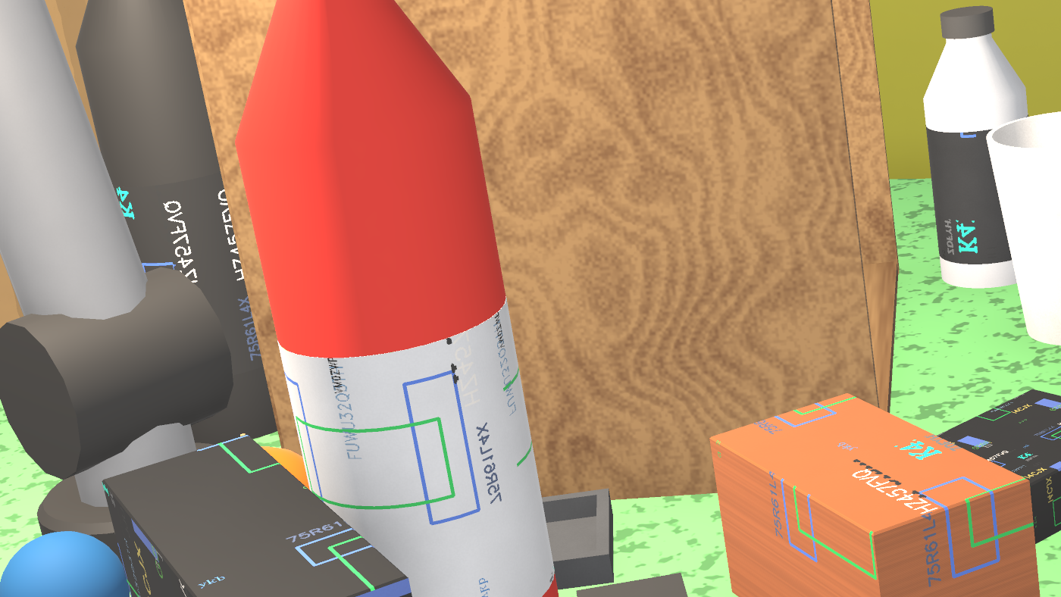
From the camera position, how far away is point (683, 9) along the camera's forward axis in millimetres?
806

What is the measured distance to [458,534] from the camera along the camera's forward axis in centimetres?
68.2

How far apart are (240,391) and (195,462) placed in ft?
0.968

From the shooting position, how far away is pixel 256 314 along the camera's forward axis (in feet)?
2.941

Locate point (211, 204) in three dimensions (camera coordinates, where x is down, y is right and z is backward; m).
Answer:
(-0.052, -0.176, -1.016)

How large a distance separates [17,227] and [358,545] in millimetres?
311

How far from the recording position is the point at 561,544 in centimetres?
84.4

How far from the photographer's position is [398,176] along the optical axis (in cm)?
64.4

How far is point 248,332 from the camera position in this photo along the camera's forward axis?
1.041 metres

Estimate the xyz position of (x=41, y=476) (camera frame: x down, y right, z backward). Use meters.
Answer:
(0.102, -0.280, -1.054)

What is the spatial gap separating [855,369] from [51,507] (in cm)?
39.5

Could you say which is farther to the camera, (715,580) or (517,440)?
(715,580)

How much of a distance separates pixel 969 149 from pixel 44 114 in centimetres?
52.5

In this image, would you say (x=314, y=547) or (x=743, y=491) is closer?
(x=314, y=547)

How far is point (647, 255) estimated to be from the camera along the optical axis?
84.6 cm

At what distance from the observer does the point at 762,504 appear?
725mm

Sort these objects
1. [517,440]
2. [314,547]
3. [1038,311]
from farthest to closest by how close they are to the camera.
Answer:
[1038,311]
[517,440]
[314,547]
